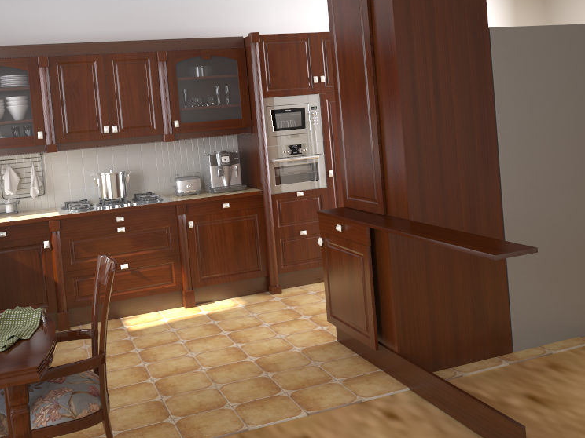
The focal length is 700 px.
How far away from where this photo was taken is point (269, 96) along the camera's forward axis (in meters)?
5.39

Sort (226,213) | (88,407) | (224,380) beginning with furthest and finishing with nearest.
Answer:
(226,213)
(224,380)
(88,407)

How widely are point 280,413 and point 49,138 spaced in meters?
2.73

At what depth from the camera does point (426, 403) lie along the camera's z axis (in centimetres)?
334

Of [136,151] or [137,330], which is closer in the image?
[137,330]

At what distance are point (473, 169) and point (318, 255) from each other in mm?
2248

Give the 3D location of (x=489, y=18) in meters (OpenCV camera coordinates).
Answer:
(1.96, -1.99, 6.72)

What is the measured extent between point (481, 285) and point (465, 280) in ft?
0.35

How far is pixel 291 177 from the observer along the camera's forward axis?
5533 millimetres

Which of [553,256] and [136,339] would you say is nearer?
[553,256]

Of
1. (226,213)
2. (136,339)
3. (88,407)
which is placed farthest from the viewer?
(226,213)

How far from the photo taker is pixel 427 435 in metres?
3.03

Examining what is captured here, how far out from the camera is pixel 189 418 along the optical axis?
133 inches

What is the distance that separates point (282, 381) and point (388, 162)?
4.15 ft

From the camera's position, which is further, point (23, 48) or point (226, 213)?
point (226, 213)

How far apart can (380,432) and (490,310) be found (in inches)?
41.1

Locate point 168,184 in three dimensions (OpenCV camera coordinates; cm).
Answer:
(-103, -29, 577)

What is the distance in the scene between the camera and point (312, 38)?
546 cm

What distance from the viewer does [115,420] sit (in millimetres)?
3428

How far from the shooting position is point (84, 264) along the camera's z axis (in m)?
5.03

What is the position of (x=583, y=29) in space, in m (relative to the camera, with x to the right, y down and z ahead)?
(1.63, -1.06, 3.81)

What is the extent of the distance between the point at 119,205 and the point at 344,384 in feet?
7.58

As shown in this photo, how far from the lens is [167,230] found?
206 inches
